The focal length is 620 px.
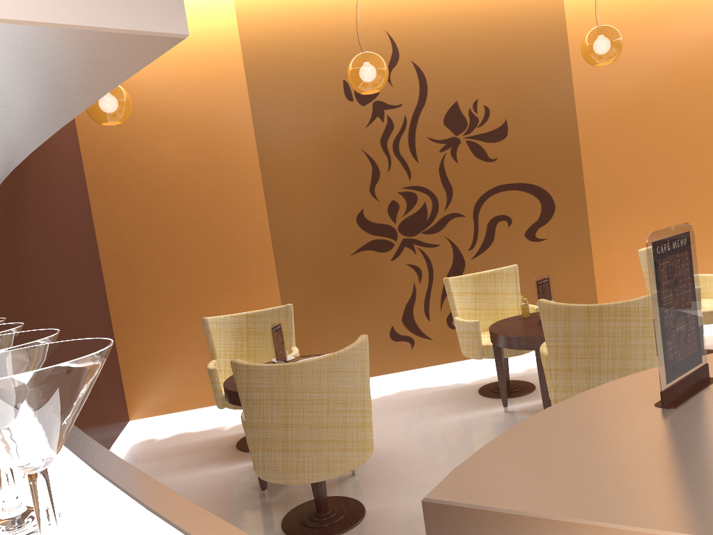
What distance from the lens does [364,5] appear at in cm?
566

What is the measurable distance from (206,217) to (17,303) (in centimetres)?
236

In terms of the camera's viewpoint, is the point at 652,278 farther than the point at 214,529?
Yes

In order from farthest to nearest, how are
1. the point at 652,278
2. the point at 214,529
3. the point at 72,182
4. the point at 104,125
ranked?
the point at 72,182, the point at 104,125, the point at 652,278, the point at 214,529

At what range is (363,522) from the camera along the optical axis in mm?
3348

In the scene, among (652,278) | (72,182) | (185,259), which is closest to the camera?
(652,278)

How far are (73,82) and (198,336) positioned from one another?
5.33 metres

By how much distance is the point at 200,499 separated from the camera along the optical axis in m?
3.95

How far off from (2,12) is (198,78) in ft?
18.0

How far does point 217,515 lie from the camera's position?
12.1 feet

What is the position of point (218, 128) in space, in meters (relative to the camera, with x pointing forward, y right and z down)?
(5.55, -1.24, -1.25)

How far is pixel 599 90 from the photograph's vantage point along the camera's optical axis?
6030mm

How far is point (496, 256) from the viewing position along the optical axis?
19.7ft

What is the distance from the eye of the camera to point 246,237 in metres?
5.65

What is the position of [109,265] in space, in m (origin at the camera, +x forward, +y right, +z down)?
(5.50, -2.20, -0.02)

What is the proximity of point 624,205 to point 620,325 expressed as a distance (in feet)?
10.5

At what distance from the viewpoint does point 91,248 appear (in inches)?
208

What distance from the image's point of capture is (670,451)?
48.3 inches

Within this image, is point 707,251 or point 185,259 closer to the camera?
point 185,259

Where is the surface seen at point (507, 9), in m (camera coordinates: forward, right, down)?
(5.85, 1.43, -2.44)

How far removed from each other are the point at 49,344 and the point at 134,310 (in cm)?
534

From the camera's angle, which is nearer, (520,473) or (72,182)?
(520,473)

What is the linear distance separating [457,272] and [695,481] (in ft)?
16.0
